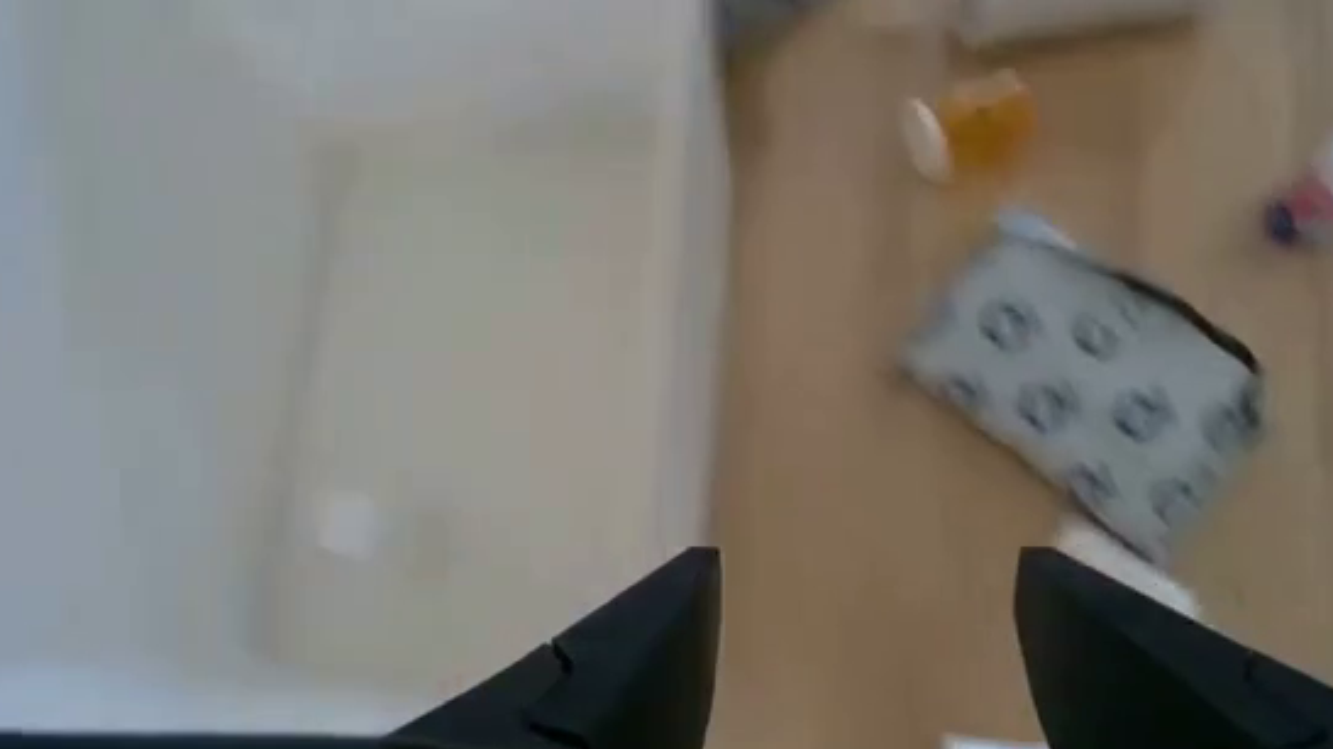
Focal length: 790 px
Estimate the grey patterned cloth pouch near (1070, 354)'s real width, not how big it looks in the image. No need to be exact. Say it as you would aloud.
Eleven centimetres
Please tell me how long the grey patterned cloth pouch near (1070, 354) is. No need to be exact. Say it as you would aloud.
Eighteen centimetres
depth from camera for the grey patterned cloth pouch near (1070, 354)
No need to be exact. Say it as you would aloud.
Forty-two centimetres
